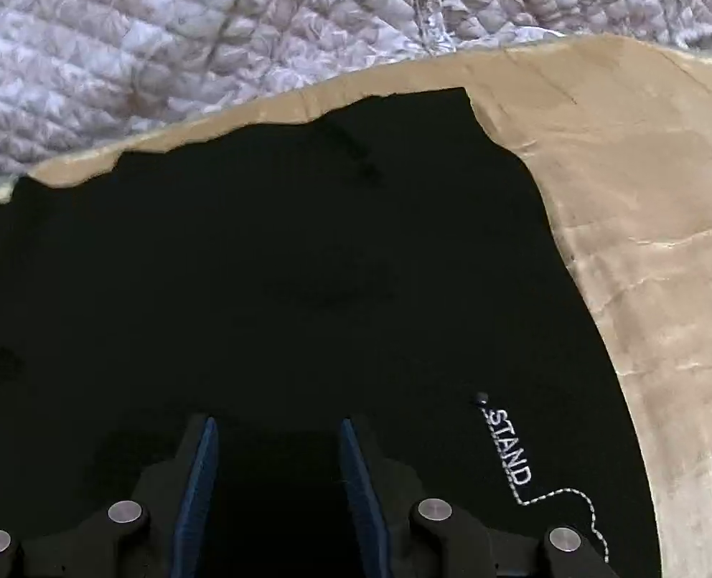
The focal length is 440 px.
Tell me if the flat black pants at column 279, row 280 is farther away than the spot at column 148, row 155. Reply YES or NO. NO.
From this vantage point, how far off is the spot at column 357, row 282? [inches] 7.3 in.
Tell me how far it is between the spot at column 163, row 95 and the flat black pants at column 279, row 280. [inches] 11.8 in.
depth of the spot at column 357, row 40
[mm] 392 mm.
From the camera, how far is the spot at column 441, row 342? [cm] 16.3 cm.
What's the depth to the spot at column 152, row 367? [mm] 172 mm.
